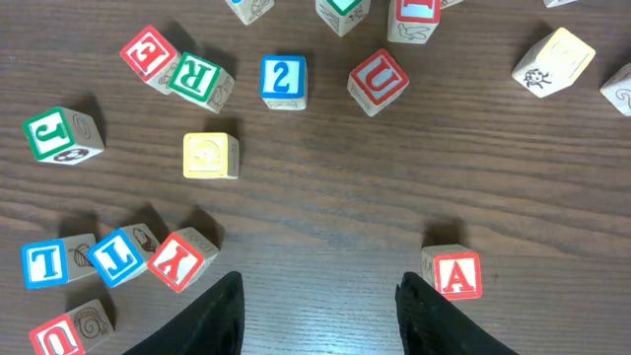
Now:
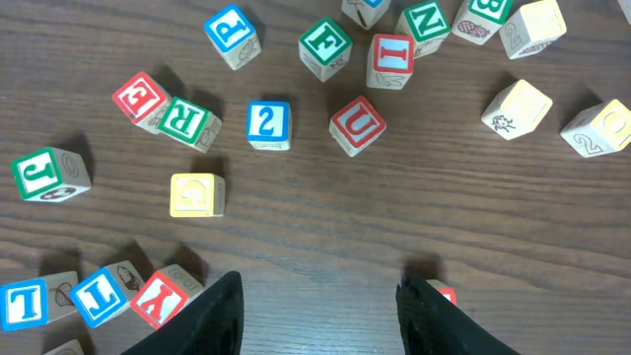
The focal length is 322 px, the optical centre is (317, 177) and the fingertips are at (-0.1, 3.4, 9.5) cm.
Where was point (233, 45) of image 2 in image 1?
out of view
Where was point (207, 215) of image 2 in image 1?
[221, 176]
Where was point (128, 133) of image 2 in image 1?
[139, 94]
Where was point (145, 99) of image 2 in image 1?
[154, 55]
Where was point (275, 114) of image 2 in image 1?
[291, 69]
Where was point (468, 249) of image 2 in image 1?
[493, 214]
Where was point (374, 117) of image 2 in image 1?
[396, 72]
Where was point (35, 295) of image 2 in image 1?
[54, 255]
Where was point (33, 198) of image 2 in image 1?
[46, 159]
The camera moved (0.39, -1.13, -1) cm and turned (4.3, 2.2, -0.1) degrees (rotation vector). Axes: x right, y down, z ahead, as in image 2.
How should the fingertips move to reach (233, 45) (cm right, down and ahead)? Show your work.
Same point in image 1: out of view, so can't triangulate
Estimated depth: about 23.6 cm
Right of the camera: about -6.3 cm
Down from the camera: about -9.8 cm
Offset = (right, down, depth) - fingertips = (-6.3, -9.8, 23.6) - (-0.1, 3.4, 9.5) = (-6.2, -13.2, 14.1) cm
Between the fingers? no
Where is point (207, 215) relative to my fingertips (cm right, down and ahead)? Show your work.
Same point in image 1: (221, 176)
Lens distortion: small
With the camera's turn undone = (221, 176) rotated by (-4.3, -2.2, 0.1) degrees = (207, 200)
Shift in y = 200 - 215 = -15 px
Pixels from centre = 200 - 177 = 23 px
Depth = (focal length * move down - pixels from centre * move ahead) / shift = (322 * (-1.13) - 23 * (-1)) / (-15) = (-363.86 - (-23)) / (-15) = -340.86 / (-15) = 22.7 cm
Right of the camera = (x - centre x) * depth / focal length = (207 - 317) * 22.7 / 322 = -7.8 cm
Down from the camera = (y - centre y) * depth / focal length = (215 - 177) * 22.7 / 322 = 2.7 cm
Offset = (right, down, depth) - fingertips = (-7.8, 2.7, 22.7) - (-0.1, 3.4, 9.5) = (-7.7, -0.7, 13.2) cm
Between the fingers? no
